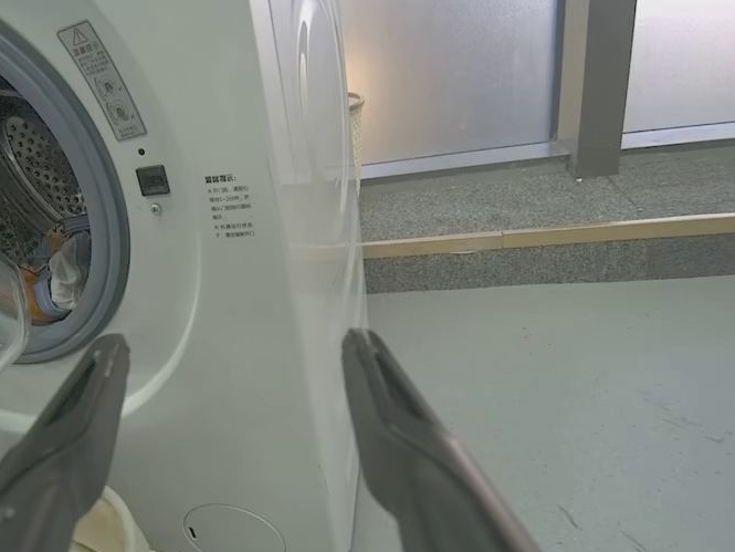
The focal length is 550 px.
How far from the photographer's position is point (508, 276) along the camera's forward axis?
3.870 ft

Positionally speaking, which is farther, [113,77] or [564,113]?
[564,113]

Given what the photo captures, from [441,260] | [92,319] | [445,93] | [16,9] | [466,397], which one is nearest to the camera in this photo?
[16,9]

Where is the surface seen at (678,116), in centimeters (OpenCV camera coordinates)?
(66.0, -34.7, 135.6)

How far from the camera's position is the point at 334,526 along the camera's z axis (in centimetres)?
54.7

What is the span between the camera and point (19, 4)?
1.084ft

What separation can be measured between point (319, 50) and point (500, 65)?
848mm

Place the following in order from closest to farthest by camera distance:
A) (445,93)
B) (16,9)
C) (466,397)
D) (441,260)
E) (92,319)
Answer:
(16,9) → (92,319) → (466,397) → (441,260) → (445,93)

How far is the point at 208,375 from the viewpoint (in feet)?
1.500

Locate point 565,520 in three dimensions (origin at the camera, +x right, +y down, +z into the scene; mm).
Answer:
(225, 286, 706)

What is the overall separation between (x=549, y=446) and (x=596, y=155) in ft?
2.337

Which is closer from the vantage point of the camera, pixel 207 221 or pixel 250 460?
pixel 207 221

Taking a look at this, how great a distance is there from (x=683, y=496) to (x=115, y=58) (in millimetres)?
777

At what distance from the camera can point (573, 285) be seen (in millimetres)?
1175

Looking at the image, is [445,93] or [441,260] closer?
[441,260]

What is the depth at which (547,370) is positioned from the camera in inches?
37.57

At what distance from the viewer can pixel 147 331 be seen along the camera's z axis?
464mm

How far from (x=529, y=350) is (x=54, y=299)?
768mm

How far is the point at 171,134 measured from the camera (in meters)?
0.362

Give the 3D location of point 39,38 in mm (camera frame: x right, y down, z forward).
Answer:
(-228, -170, 342)

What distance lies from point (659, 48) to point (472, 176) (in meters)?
0.441

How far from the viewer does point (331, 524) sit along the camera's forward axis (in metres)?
0.544

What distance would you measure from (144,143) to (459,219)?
0.889 metres
